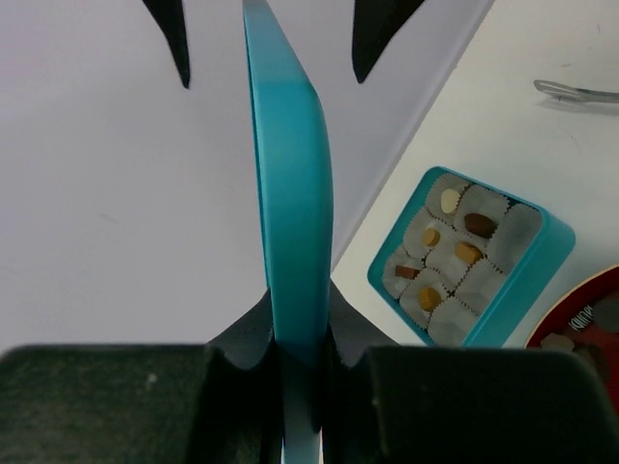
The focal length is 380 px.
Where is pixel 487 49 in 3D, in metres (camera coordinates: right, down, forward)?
(0.260, -0.271, 0.551)

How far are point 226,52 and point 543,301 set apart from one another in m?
0.484

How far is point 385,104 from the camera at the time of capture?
622mm

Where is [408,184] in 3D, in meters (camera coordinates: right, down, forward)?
(0.156, -0.079, 0.604)

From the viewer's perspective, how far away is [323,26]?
0.536 m

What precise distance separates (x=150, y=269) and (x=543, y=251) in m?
0.539

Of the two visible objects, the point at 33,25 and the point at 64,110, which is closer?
the point at 33,25

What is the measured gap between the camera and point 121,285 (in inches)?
23.69

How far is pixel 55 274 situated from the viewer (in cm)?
55.9

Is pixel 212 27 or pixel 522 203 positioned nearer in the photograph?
pixel 522 203

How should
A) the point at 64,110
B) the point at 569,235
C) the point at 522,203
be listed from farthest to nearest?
the point at 64,110
the point at 522,203
the point at 569,235

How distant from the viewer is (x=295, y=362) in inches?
3.30

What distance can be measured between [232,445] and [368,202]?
65.2 cm

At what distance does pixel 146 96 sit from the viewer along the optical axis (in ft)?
1.635

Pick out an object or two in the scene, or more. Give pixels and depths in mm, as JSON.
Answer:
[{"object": "teal lid", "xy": [290, 174], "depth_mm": 66}, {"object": "teal box", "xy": [527, 280], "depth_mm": 364}]

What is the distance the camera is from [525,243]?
386 millimetres

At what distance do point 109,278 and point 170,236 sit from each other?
11.6 cm

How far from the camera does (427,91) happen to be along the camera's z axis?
63.2 centimetres
